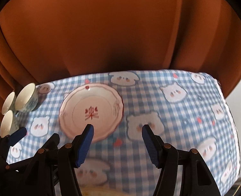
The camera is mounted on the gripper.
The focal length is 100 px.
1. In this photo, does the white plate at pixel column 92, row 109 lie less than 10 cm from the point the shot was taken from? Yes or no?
no
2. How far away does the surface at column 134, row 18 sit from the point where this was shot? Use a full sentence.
The estimated depth of the surface at column 134, row 18 from the camera is 20.0 cm.
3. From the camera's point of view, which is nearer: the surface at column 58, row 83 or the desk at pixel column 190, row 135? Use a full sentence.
Between the surface at column 58, row 83 and the desk at pixel column 190, row 135, the lens is nearest to the desk at pixel column 190, row 135.
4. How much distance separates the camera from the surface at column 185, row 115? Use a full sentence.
Relative to the camera, the surface at column 185, row 115 sits at a depth of 25.2 cm.
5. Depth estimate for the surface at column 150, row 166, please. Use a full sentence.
The camera sees the surface at column 150, row 166 at a depth of 17.9 cm.
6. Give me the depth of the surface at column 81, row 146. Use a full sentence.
The z-distance from the camera to the surface at column 81, row 146 is 7.0 cm.
